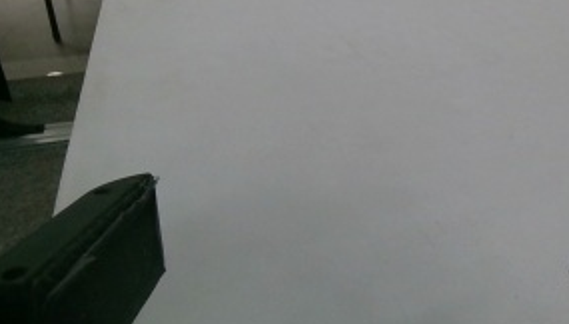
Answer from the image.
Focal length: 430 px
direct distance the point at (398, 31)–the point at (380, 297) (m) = 0.205
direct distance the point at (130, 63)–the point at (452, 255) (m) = 0.194
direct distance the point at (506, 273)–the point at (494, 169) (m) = 0.057
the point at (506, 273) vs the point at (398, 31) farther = point at (398, 31)
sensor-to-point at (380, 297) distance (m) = 0.144
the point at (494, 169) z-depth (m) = 0.192
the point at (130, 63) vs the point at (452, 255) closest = point at (452, 255)
